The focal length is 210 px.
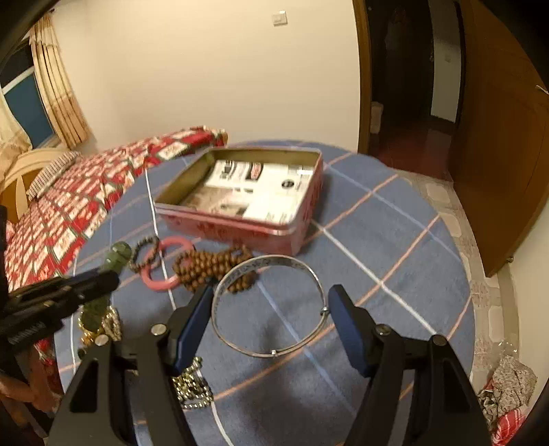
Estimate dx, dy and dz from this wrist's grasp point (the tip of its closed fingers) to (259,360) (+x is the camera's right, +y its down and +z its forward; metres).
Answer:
(-0.008, 0.066, 0.020)

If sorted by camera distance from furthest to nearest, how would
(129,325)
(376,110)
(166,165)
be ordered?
1. (376,110)
2. (166,165)
3. (129,325)

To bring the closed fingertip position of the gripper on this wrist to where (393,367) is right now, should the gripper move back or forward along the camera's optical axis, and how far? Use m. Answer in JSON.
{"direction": "back", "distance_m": 0.078}

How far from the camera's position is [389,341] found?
0.06 metres

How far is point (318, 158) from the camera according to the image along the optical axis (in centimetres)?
27.0

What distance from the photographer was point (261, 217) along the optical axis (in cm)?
25.8

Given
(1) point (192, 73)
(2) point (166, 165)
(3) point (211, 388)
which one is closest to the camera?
(3) point (211, 388)

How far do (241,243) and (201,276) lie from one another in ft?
0.18

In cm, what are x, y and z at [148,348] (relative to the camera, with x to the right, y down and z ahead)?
(-4.5, 4.3, 6.1)

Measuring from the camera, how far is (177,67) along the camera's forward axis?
1099mm

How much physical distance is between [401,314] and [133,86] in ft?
7.40

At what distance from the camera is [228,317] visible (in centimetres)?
18.1

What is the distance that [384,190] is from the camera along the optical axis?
245 millimetres

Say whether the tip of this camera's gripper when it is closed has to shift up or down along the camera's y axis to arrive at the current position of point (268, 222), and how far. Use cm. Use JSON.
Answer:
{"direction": "up", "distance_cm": 4.7}

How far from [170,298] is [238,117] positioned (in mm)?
1475

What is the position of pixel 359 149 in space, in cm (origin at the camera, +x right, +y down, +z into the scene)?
(62.3, -57.9, 126.2)

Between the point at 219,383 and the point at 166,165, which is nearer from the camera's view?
the point at 219,383

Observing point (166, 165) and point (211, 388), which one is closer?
point (211, 388)

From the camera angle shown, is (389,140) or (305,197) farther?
(389,140)

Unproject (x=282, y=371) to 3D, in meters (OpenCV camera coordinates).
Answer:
(0.011, 0.108, 0.140)

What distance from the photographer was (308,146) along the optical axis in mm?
354

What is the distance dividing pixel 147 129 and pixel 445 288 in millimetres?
2305

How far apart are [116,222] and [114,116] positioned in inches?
89.26

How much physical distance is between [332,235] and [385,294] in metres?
0.09

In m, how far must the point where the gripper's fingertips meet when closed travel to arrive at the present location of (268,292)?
0.07

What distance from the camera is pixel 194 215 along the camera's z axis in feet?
0.74

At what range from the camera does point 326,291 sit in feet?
0.59
